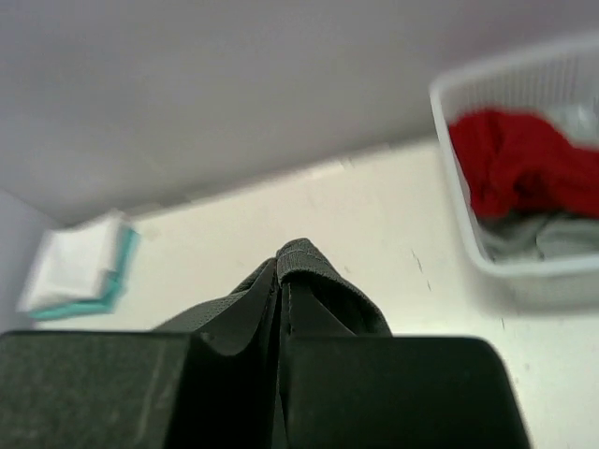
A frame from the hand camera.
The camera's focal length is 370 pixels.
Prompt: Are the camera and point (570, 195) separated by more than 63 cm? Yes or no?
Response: no

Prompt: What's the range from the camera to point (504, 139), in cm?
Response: Estimated at 46.8 cm.

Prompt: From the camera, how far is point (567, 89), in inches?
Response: About 21.9 in.

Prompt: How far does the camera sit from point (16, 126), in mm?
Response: It's roughly 676 mm from the lens.

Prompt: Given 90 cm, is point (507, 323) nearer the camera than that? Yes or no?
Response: yes

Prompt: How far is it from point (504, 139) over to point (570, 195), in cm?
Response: Around 10.7 cm, point to point.

